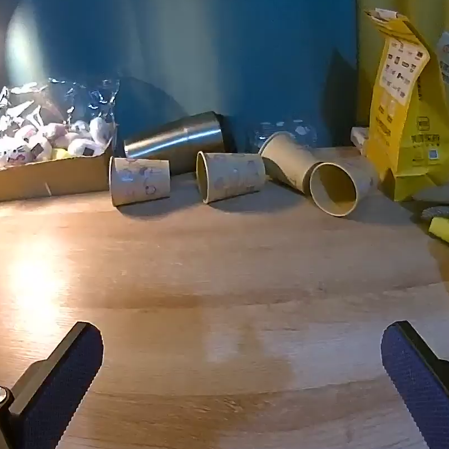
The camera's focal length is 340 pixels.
With the gripper opened to 3.8 cm, will the paper cup at 136,179 fit between the fingers?
No.
Estimate how far the cardboard box at 78,174 lies from the paper cup at 136,179 in the physical scene. Give it in cm. Round it. Reply in plain English.
Approximately 12 cm.
What's the depth of the paper cup at 136,179 in this frame, in cm? Round it. Reply in plain English.
It's 45 cm away.
